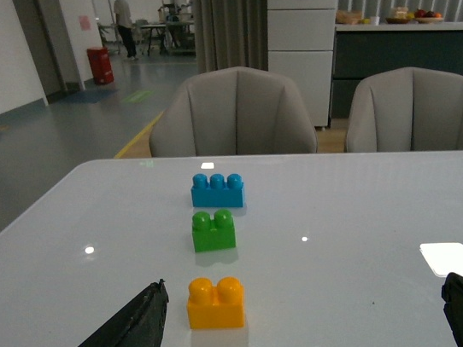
- Suppose you drive the end effector forward by 42 cm. Would you still come up short of the yellow block?
- no
- Should the arm shift up or down, in the image from its camera, to be aimed at the yellow block?
- down
- Is the gripper currently to the right of the yellow block, so that it must move left?
- yes
